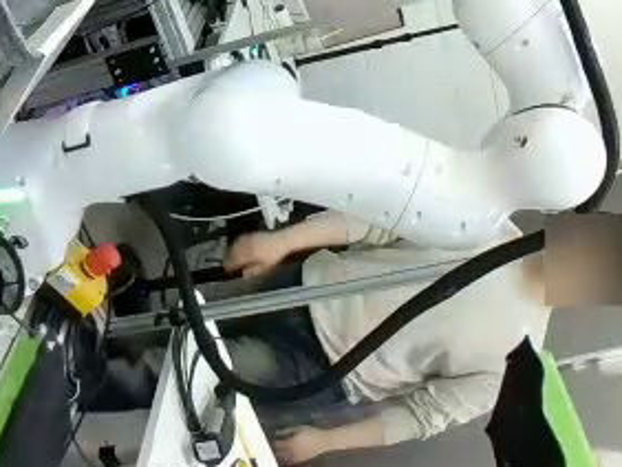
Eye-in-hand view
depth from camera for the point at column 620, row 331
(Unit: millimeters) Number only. 3161
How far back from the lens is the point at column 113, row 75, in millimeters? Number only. 2005
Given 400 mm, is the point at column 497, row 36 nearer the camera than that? No
